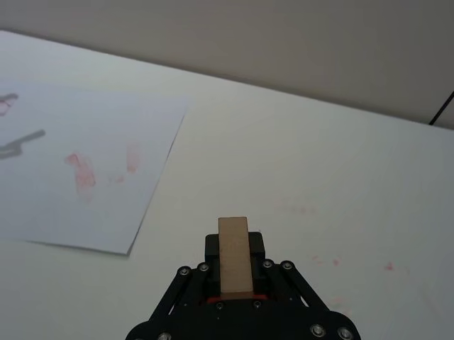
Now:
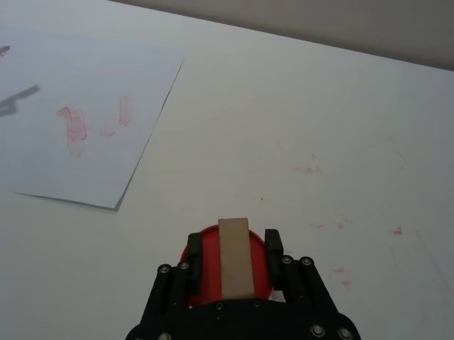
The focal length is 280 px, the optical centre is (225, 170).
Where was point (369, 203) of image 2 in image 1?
[362, 243]
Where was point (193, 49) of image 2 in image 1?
[193, 102]
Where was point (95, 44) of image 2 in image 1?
[101, 96]
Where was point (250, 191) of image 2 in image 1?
hidden
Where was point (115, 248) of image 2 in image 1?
[128, 295]
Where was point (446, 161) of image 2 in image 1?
[422, 204]
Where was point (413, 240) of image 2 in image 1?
[404, 277]
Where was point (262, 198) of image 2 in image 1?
hidden
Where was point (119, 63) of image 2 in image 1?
[124, 113]
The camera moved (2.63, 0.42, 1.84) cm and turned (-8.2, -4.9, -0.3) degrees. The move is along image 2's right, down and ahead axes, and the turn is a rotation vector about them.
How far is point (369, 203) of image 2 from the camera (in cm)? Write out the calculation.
In image 1: (362, 243)
Lens distortion: small
Without the rotation = (362, 243) rotated by (8.2, 4.9, 0.3) degrees = (388, 205)
Parallax in x = 388 - 369 = 19 px
Pixels from centre = 388 - 225 = 163 px
Depth = (focal length * move right - pixels from centre * move ahead) / parallax = (280 * 2.63 - 163 * 1.84) / 19 = (736.4 - 299.92) / 19 = 436.48 / 19 = 23.0 cm
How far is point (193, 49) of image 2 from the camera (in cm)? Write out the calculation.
In image 1: (193, 102)
Lens distortion: small
Without the rotation = (193, 102) rotated by (8.2, 4.9, 0.3) degrees = (217, 58)
Parallax in x = 217 - 193 = 24 px
Pixels from centre = 217 - 225 = -8 px
Depth = (focal length * move right - pixels from centre * move ahead) / parallax = (280 * 2.63 - (-8) * 1.84) / 24 = (736.4 - (-14.72)) / 24 = 751.12 / 24 = 31.3 cm
